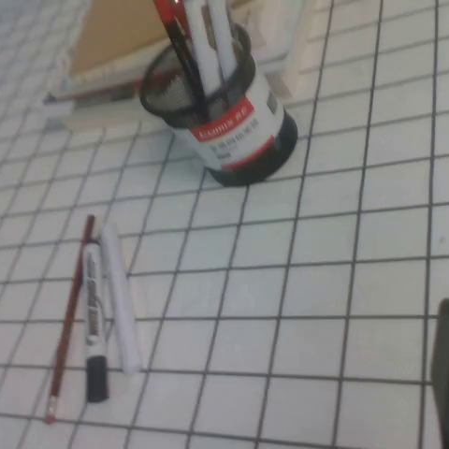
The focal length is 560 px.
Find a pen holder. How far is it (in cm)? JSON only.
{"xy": [223, 112], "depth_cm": 39.4}
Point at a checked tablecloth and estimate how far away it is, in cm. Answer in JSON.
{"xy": [388, 234], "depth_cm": 37.7}
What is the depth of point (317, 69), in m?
0.49
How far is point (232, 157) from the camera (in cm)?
43.0
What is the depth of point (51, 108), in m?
0.58
